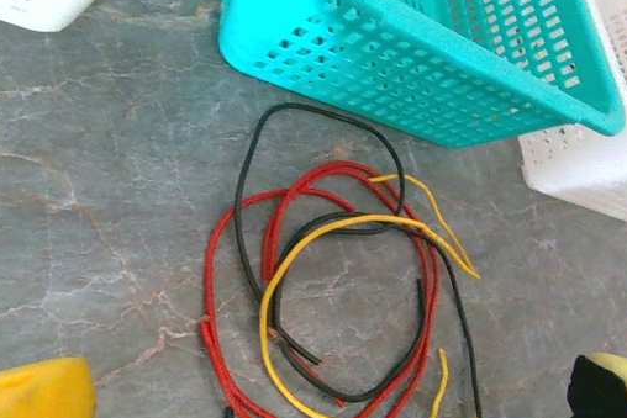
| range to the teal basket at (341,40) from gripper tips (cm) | 17 |
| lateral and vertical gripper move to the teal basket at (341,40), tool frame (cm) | right by 1 / up by 4 |
